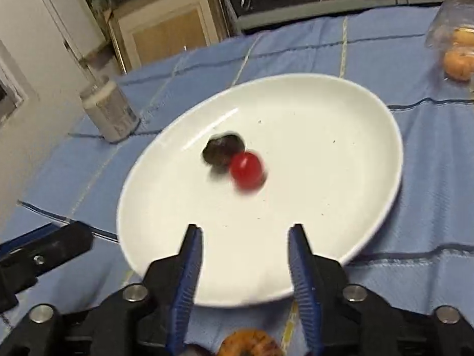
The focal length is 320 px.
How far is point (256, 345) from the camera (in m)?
0.158
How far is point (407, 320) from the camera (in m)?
0.065
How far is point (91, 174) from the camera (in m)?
0.423
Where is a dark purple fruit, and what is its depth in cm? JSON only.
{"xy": [222, 147], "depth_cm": 29.0}
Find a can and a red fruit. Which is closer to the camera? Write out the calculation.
Can: pixel (108, 111), depth ~ 42.6 cm
Red fruit: pixel (246, 170), depth ~ 26.6 cm
Compare the depths: 26.6 < 42.6
Closer: red fruit
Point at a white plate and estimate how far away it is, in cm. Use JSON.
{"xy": [341, 147], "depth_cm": 27.3}
